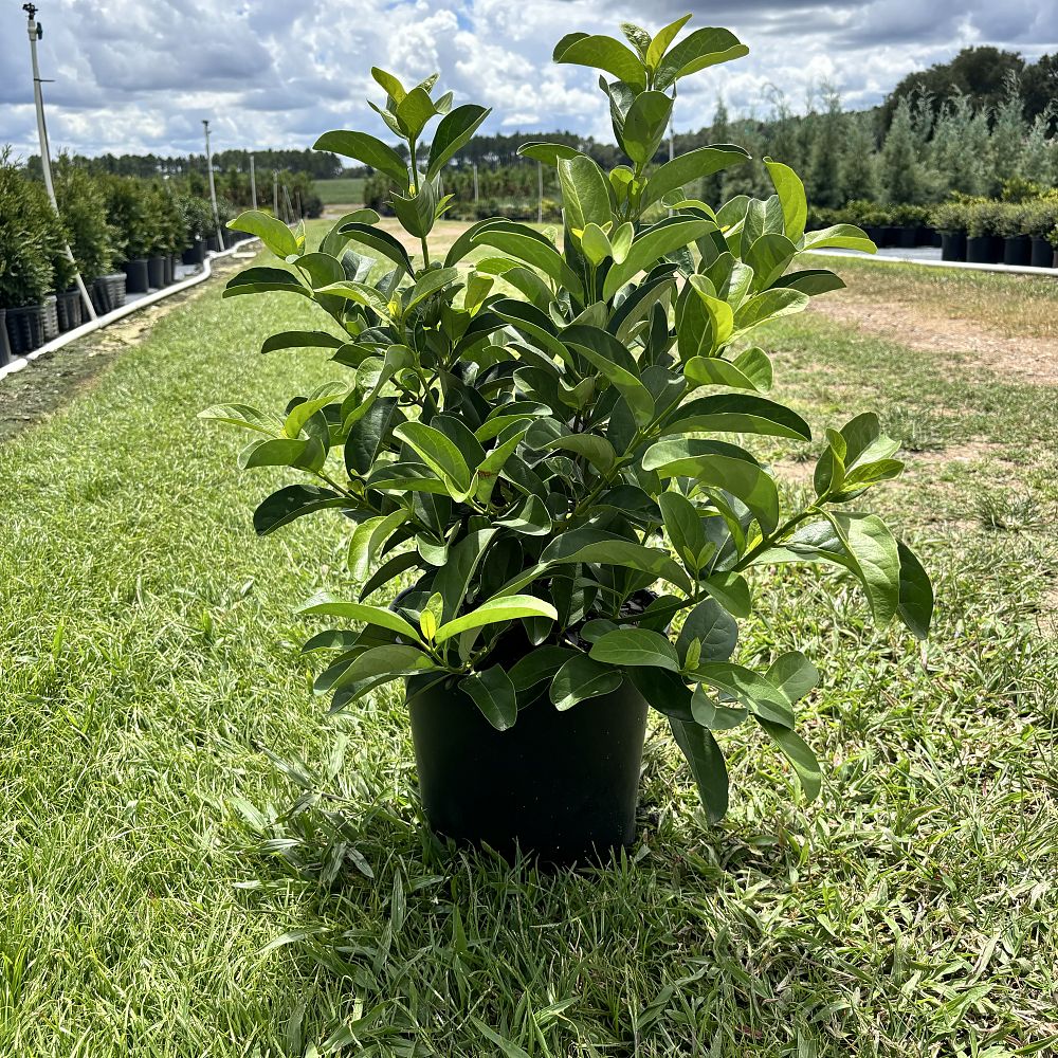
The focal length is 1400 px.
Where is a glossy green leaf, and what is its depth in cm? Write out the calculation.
Location: (497, 614)
Edges: (437, 630), (548, 602)
Size in pixels = sqrt((548 - 437)^2 + (630 - 602)^2) = 114 px
True size: about 12.0 cm
Distance from the camera = focal length * true size / size in pixels = 1400 * 12.0 / 114 = 147.4 cm
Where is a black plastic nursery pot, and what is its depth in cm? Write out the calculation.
Location: (530, 772)
Edges: (416, 755), (638, 787)
Size in pixels = sqrt((638 - 416)^2 + (787 - 755)^2) = 224 px
True size: about 29.0 cm
Distance from the camera = focal length * true size / size in pixels = 1400 * 29.0 / 224 = 181.2 cm
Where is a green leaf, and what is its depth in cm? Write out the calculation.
Location: (739, 417)
Edges: (676, 413), (807, 423)
Size in pixels = sqrt((807 - 676)^2 + (423 - 413)^2) = 131 px
True size: about 14.1 cm
Distance from the camera = focal length * true size / size in pixels = 1400 * 14.1 / 131 = 150.7 cm
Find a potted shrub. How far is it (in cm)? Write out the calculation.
Location: (564, 462)
Edges: (564, 37), (589, 850)
Size in pixels = sqrt((589 - 564)^2 + (850 - 37)^2) = 813 px
True size: about 95.0 cm
Distance from the camera = focal length * true size / size in pixels = 1400 * 95.0 / 813 = 163.6 cm
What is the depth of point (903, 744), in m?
2.22
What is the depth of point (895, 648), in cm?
251.5
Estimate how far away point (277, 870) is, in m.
1.91
